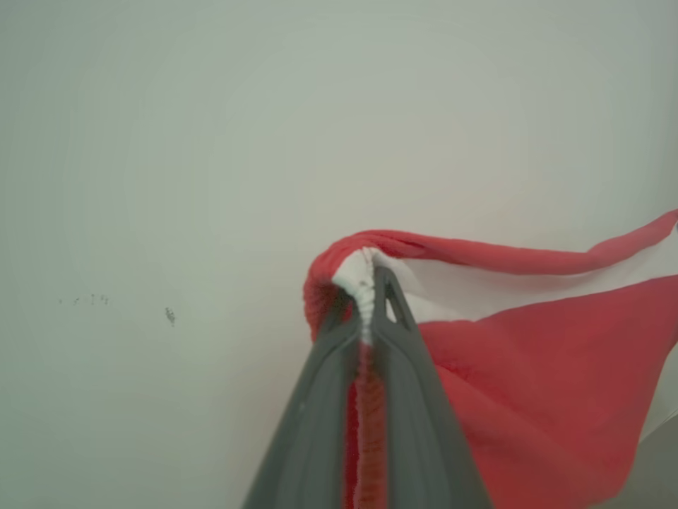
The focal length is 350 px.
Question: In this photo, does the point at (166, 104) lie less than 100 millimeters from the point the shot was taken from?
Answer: nope

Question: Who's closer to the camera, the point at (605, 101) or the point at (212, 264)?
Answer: point at (212, 264)

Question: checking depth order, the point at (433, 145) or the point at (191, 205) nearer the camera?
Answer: point at (191, 205)

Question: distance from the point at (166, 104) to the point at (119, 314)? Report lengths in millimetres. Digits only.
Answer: 113

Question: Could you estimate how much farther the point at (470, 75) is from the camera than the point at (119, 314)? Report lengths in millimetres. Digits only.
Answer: 74

